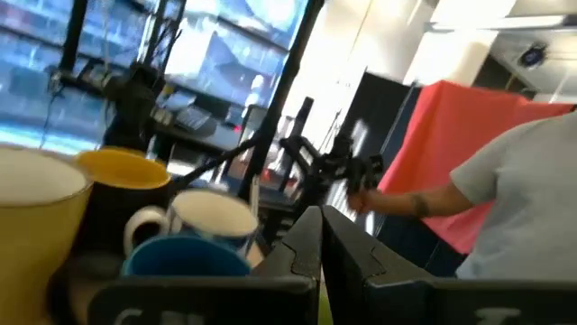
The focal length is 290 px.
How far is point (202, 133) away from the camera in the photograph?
130.4cm

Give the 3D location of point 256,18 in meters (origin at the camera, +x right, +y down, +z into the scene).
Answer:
(-0.333, -1.404, 2.781)

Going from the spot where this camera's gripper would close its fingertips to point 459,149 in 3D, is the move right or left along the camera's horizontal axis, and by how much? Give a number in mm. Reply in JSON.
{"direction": "right", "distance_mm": 1239}

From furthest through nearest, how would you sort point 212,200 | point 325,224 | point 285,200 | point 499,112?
1. point 499,112
2. point 285,200
3. point 212,200
4. point 325,224

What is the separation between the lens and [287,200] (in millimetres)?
1071

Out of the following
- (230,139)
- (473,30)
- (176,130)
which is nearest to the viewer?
(176,130)

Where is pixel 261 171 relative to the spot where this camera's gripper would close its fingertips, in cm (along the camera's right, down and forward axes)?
(-10.3, -0.1, 81.7)

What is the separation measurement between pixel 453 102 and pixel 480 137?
360mm

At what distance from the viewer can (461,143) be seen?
215.3cm

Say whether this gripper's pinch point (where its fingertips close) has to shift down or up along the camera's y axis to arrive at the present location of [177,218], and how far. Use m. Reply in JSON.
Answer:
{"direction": "down", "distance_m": 0.025}

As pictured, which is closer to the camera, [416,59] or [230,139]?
[230,139]

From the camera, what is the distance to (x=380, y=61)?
3.160 meters

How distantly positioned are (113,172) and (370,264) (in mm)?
315

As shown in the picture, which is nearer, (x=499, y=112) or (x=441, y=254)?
(x=499, y=112)

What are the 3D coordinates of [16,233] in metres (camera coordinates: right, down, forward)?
(-0.161, 0.040, 0.170)

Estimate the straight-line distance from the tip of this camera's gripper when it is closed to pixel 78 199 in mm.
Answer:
181

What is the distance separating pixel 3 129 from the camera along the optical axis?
2.375m

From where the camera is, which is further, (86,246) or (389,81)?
(389,81)

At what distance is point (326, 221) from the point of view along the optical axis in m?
0.091

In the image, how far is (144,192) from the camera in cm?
26.3

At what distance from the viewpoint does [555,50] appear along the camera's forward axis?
275.6cm

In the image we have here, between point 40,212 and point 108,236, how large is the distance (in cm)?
9.0

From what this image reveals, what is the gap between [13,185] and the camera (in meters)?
0.177

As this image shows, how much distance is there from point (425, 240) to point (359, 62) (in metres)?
1.894

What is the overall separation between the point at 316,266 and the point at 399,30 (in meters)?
3.568

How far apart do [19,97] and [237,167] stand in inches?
100.88

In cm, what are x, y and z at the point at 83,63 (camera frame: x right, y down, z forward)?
(-86.8, -42.4, 120.5)
